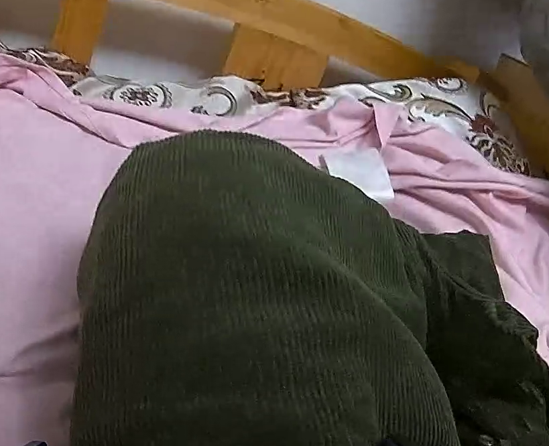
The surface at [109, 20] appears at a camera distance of 519mm.
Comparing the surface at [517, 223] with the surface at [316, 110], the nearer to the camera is the surface at [517, 223].
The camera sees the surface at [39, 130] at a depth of 351mm.
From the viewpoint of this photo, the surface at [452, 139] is 488mm away.
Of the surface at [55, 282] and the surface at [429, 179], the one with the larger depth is the surface at [429, 179].
